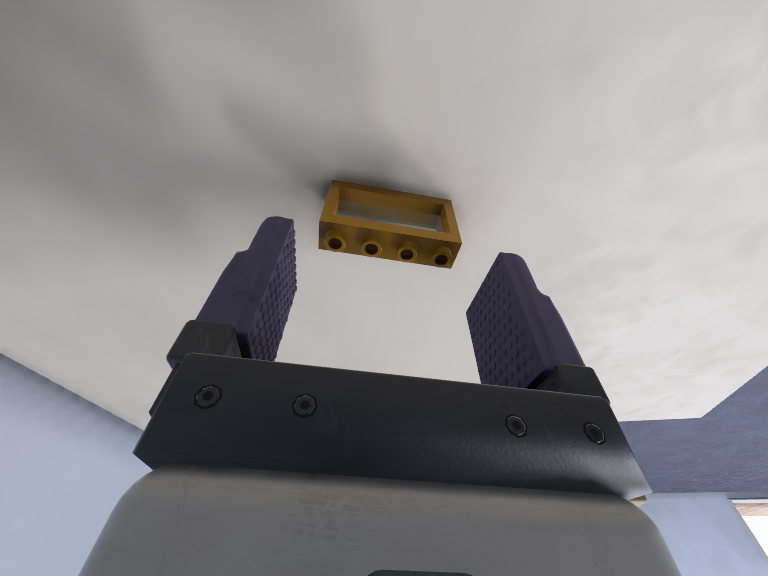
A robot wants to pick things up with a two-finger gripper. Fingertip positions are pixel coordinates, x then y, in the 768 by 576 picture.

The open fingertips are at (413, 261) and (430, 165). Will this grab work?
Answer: Yes

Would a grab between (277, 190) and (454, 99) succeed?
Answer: No

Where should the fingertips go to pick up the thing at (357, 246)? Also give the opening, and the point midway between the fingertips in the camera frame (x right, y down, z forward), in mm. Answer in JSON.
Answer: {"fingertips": [[315, 241], [475, 179]], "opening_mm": 88, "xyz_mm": [2, -38, 159]}

